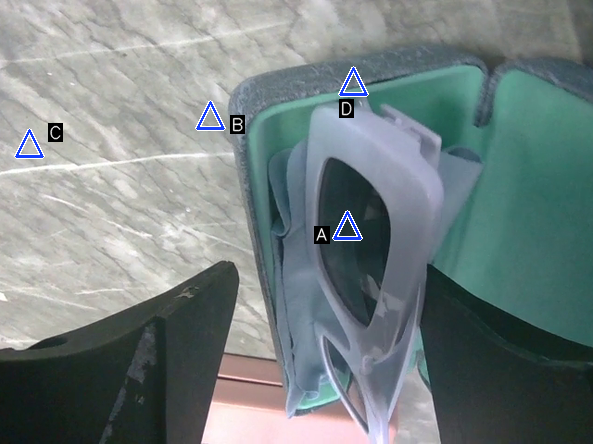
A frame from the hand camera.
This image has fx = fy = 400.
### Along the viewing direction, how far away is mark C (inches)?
6.3

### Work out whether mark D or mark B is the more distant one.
mark B

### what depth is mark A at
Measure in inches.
4.3

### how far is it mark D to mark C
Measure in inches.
5.2

